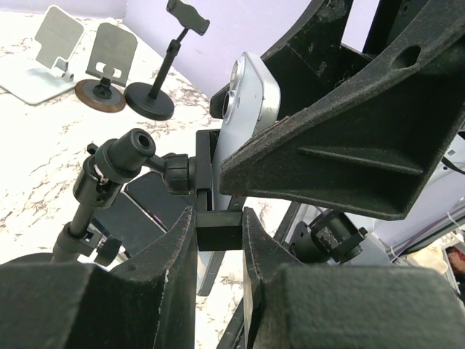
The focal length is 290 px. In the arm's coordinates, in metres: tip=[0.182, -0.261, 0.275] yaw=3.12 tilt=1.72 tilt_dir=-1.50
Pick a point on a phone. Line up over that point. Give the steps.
Phone: at (252, 99)
Spot straight below the gripper: (222, 214)
Offset right in the picture ≈ -0.017 m (measured in the arm's xy plane; from this camera angle, the point appears right of the landing spot)
Offset up in the picture ≈ 0.013 m
Picture right, in the arm's axes = (cos(yaw), sin(yaw)) = (cos(3.12), sin(3.12)) = (-1.000, 0.022)
Picture up, in the arm's axes = (-sin(yaw), cos(yaw)) = (-0.022, -1.000)
Move = offset right × picture right + offset up × picture up = -0.017 × (-1.000, 0.022) + 0.013 × (-0.022, -1.000) = (0.017, -0.013) m
Goal = tip + move = (0.182, -0.261) + (0.017, -0.013) = (0.199, -0.274) m
Distance to move = √(0.017² + (-0.013)²) = 0.021 m
Already lined up (within 0.02 m)? 0.021 ≥ 0.02, so no
